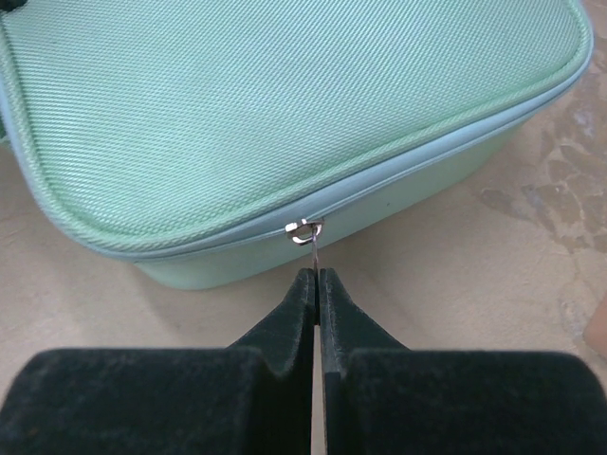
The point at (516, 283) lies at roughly 224 mm from the camera.
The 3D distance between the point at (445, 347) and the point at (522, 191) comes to 107 mm.
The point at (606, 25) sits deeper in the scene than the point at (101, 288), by 76 mm.
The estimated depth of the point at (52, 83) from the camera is 146 mm.
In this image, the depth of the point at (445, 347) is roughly 212 mm.
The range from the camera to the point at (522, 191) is 242 mm.
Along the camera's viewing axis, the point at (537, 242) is 232 mm out.
